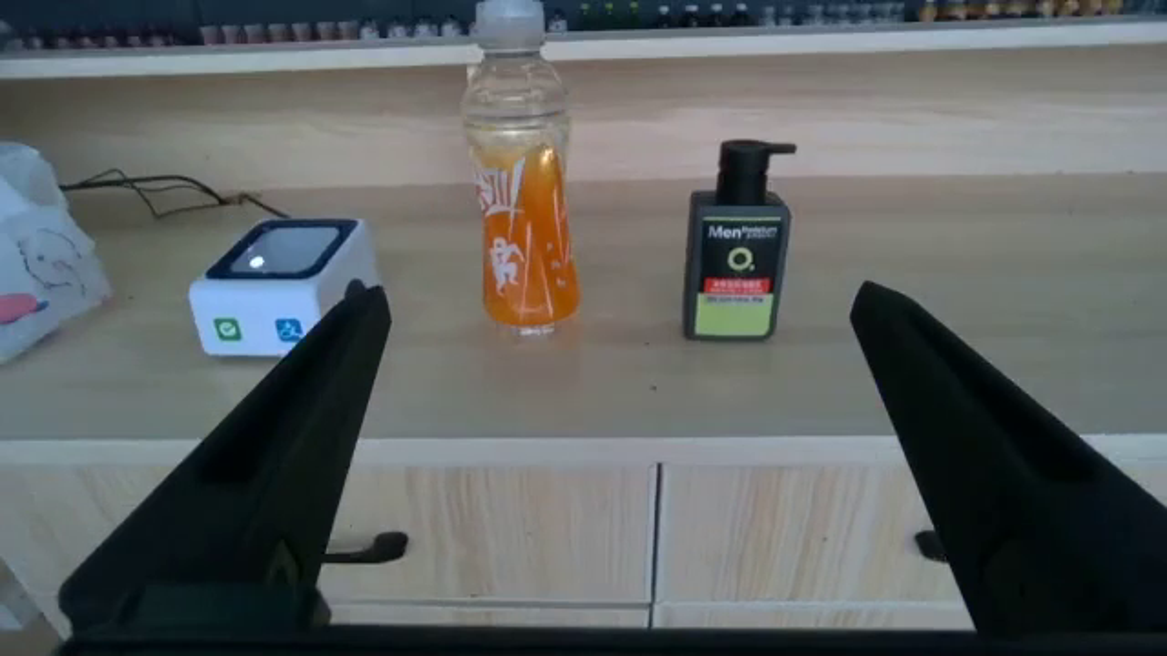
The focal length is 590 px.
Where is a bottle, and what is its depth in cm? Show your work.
Location: (739, 215)
Opposite edges: (730, 339), (745, 141)
Span in pixels = sqrt((745 - 730)^2 + (339 - 141)^2) = 199 px
Actual span ≈ 12.2 cm
Distance from the camera = focal length * actual span / span in pixels = 590 * 12.2 / 199 = 36.2 cm
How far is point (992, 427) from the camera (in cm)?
8.2
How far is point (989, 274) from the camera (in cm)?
47.2
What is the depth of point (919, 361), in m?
0.10
